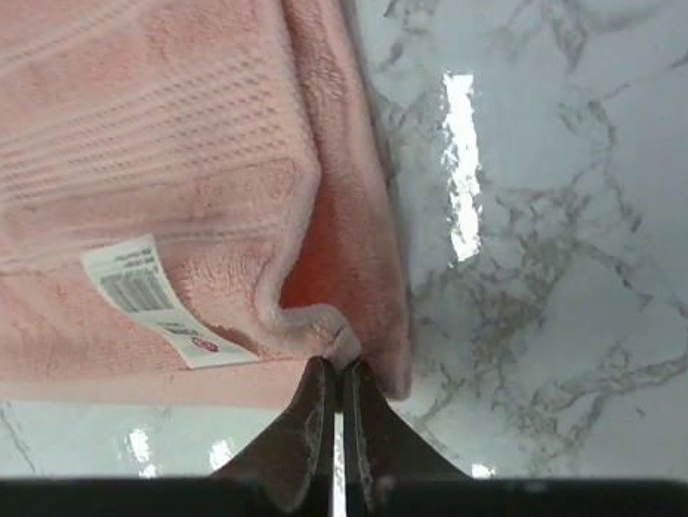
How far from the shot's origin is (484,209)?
5.03 inches

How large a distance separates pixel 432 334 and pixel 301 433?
59mm

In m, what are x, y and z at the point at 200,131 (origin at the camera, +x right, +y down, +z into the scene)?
(-0.039, -0.034, 0.160)

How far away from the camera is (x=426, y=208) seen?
0.135 metres

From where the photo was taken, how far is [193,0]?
148 millimetres

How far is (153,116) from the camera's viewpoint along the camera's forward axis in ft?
0.549

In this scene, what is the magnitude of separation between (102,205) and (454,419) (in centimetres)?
13.1

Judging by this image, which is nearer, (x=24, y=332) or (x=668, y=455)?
(x=668, y=455)

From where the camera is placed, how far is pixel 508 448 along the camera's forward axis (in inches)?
5.60

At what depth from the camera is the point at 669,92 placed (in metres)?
0.103

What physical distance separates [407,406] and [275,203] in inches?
2.55

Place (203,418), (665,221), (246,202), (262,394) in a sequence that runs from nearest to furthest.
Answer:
1. (665,221)
2. (246,202)
3. (262,394)
4. (203,418)

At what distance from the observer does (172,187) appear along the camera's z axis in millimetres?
172

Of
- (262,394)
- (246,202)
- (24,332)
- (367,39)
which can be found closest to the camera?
(367,39)

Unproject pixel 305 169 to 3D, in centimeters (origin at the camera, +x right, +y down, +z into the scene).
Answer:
(-0.9, -2.2, 14.4)

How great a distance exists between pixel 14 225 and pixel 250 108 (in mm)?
129

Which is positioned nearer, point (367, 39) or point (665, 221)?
point (665, 221)

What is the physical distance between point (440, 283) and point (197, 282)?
0.070 meters

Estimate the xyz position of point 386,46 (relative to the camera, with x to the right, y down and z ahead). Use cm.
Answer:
(0.9, -4.6, 12.9)

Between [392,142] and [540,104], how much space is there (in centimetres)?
3.4

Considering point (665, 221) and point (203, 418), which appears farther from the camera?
point (203, 418)

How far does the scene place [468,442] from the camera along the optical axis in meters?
0.148

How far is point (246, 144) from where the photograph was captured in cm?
15.3
